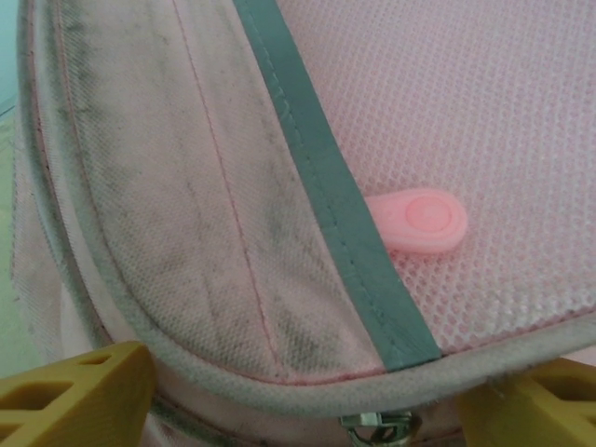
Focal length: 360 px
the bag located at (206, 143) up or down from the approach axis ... up
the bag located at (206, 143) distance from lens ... 8.8 cm
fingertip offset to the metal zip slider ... right 2.2 cm; down 0.4 cm; back 1.8 cm
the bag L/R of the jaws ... left
